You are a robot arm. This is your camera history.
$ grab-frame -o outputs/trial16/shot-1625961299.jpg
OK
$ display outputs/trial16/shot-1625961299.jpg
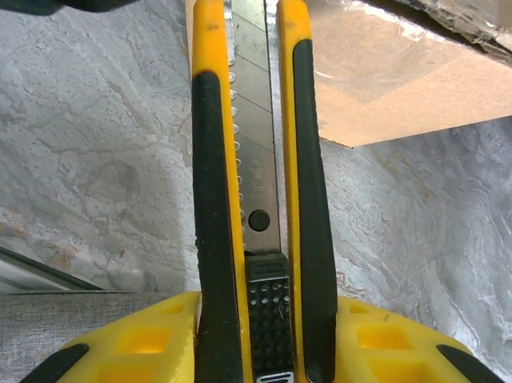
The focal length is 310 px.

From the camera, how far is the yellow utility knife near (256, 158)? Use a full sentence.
Seen from the camera, the yellow utility knife near (256, 158) lies at a depth of 81 millimetres.
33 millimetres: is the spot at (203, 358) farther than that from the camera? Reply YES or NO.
YES
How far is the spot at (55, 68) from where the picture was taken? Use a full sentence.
The camera depth at the spot at (55, 68) is 210 millimetres.
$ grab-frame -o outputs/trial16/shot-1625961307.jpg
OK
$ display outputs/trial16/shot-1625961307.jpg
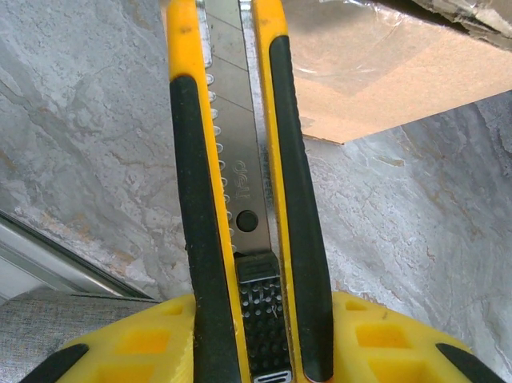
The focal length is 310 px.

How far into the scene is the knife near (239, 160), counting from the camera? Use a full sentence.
The distance from the camera to the knife near (239, 160) is 80 millimetres.
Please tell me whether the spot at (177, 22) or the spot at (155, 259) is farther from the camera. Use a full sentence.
Looking at the spot at (177, 22) and the spot at (155, 259), the one further back is the spot at (155, 259).
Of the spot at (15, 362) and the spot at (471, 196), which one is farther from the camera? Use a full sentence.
In this photo, of the spot at (471, 196) and the spot at (15, 362), the more distant one is the spot at (471, 196).
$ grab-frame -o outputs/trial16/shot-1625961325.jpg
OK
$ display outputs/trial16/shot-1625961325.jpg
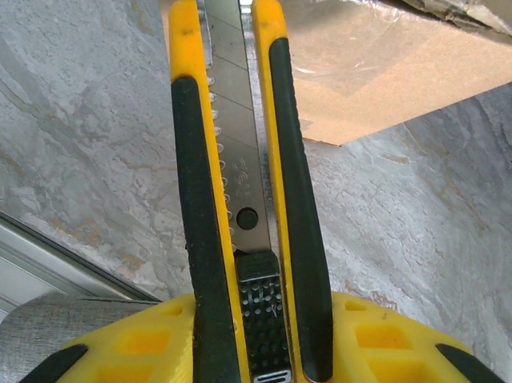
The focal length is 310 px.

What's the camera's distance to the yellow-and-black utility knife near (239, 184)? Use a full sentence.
From the look of it, the yellow-and-black utility knife near (239, 184) is 82 millimetres from the camera.
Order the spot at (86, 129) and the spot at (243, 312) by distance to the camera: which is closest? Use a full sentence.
Of the spot at (86, 129) and the spot at (243, 312), the one in front from the camera's view is the spot at (243, 312).
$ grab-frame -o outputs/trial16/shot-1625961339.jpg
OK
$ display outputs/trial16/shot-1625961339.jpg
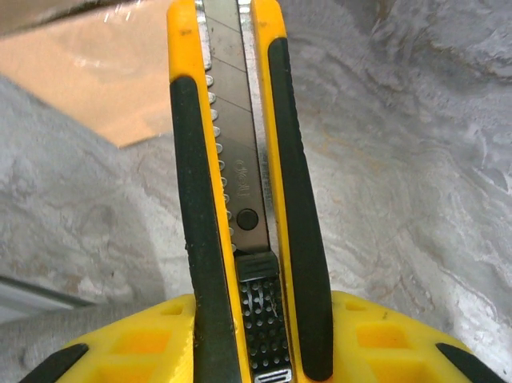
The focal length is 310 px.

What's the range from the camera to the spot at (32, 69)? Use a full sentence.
Along the camera's viewing axis, the spot at (32, 69) is 161 millimetres out.
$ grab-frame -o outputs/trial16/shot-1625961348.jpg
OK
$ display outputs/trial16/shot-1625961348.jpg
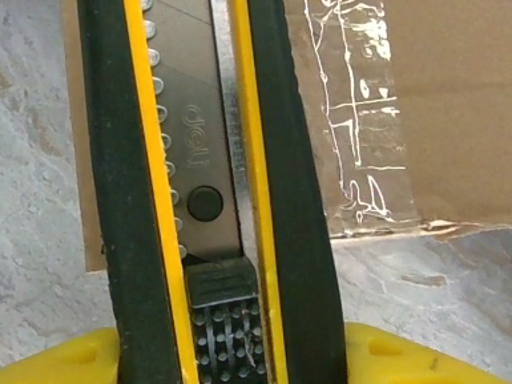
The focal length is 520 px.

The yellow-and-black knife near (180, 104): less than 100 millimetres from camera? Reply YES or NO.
YES
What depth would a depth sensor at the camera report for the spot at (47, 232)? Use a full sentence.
In this image, the depth of the spot at (47, 232) is roughly 296 millimetres.
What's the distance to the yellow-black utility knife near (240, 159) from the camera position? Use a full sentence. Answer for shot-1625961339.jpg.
The camera is separated from the yellow-black utility knife near (240, 159) by 81 millimetres.
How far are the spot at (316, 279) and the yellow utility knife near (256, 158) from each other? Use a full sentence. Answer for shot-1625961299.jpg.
The distance of the spot at (316, 279) from the yellow utility knife near (256, 158) is about 34 millimetres.
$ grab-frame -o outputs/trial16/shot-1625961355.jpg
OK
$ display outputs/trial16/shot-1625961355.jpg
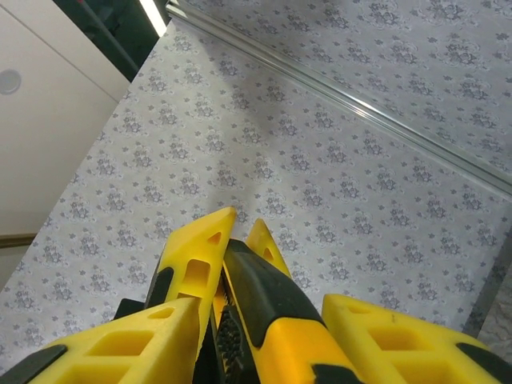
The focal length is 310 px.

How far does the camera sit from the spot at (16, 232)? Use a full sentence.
In this image, the depth of the spot at (16, 232) is roughly 1639 millimetres.
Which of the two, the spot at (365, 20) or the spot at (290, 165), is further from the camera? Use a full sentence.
From the camera's viewpoint, the farther of the spot at (365, 20) and the spot at (290, 165) is the spot at (290, 165).
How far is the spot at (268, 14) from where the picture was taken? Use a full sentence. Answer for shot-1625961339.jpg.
The spot at (268, 14) has a depth from the camera of 75 millimetres.
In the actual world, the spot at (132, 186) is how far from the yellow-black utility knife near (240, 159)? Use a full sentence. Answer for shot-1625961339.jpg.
The straight-line distance between the spot at (132, 186) and the yellow-black utility knife near (240, 159) is 244 millimetres.
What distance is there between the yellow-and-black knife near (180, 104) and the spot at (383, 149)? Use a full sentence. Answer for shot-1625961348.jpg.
distance from the yellow-and-black knife near (180, 104) to the spot at (383, 149) is roughly 71 millimetres
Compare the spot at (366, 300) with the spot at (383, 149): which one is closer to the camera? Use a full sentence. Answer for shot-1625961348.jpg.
Of the spot at (366, 300) and the spot at (383, 149), the lower depth value goes to the spot at (383, 149).
